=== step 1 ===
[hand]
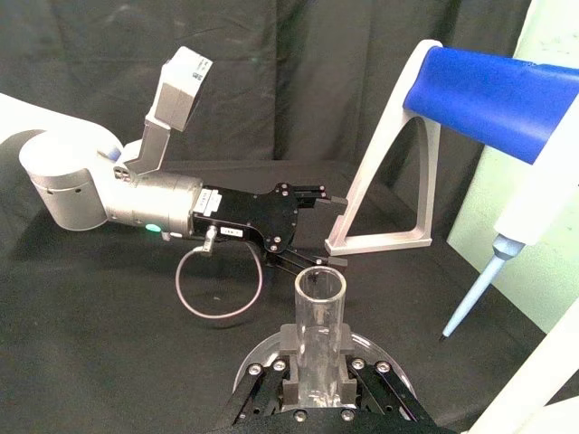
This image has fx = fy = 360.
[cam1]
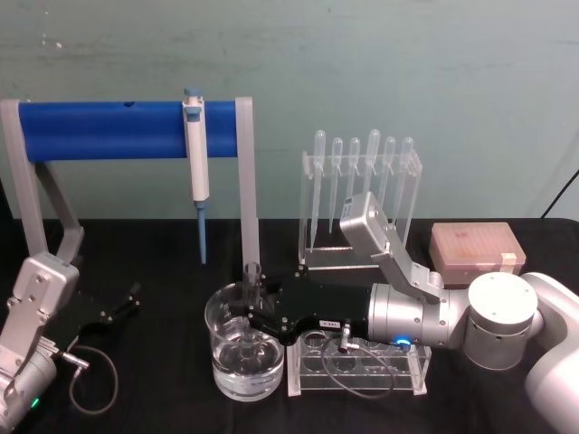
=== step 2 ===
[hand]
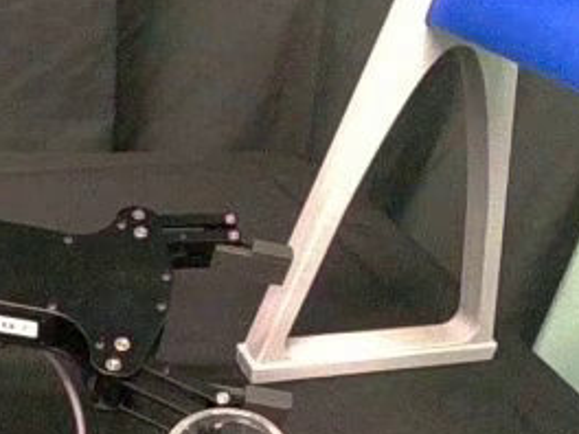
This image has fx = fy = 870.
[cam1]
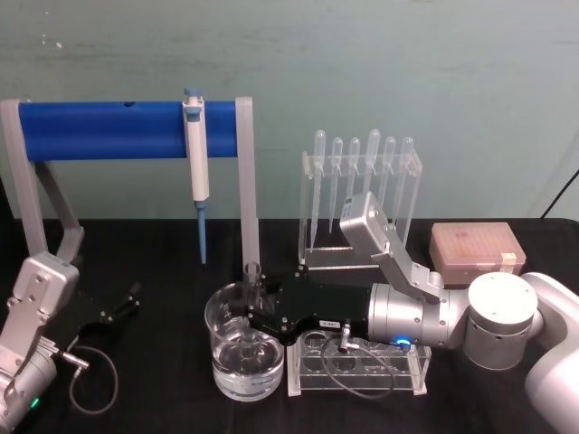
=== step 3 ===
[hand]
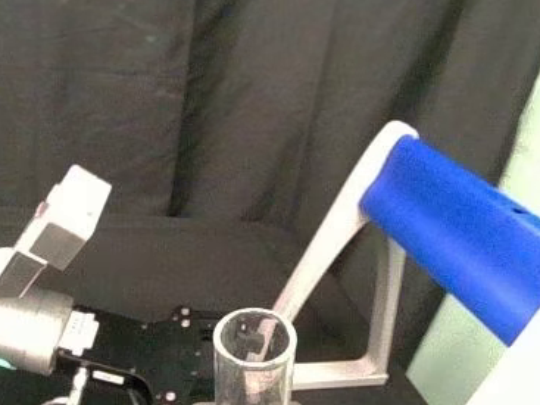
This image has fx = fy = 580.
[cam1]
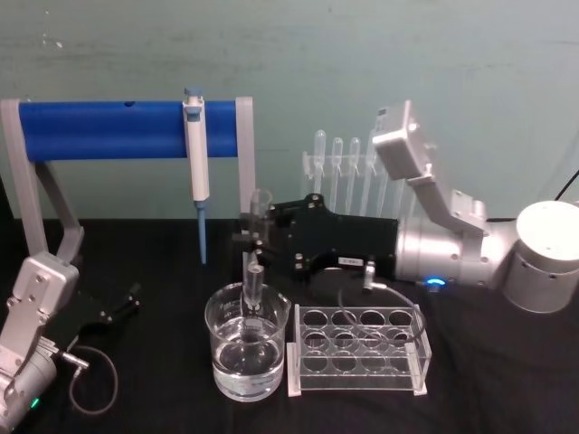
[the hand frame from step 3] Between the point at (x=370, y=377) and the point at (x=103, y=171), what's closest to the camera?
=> The point at (x=370, y=377).
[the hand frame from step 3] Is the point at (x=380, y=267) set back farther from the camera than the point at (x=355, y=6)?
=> No.
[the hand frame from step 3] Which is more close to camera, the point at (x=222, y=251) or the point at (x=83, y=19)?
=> The point at (x=83, y=19).
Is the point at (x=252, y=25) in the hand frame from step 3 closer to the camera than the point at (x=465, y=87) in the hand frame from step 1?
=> No.
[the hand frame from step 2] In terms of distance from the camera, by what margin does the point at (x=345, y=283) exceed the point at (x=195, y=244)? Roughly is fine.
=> Approx. 257 mm.
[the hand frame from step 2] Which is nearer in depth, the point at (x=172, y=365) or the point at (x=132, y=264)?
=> The point at (x=132, y=264).
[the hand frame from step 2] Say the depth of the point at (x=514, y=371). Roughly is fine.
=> Approx. 559 mm.
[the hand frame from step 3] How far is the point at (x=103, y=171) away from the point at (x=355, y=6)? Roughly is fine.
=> Approx. 402 mm.
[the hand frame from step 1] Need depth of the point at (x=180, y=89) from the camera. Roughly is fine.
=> Approx. 227 mm.
